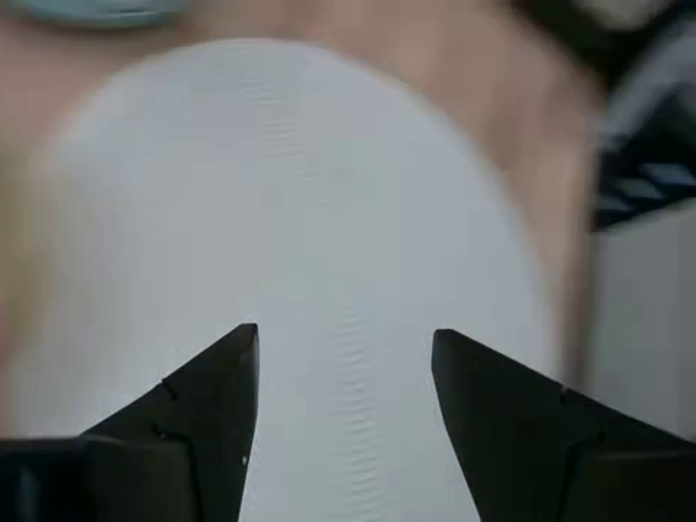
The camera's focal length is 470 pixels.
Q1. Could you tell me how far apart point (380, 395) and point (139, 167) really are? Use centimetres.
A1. approximately 21.2 cm

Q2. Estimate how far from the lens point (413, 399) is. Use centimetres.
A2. approximately 33.1 cm

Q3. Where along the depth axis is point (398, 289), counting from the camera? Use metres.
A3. approximately 0.353 m

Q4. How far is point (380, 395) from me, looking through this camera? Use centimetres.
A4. approximately 31.8 cm

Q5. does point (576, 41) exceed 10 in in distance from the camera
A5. yep

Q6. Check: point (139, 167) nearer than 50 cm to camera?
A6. yep

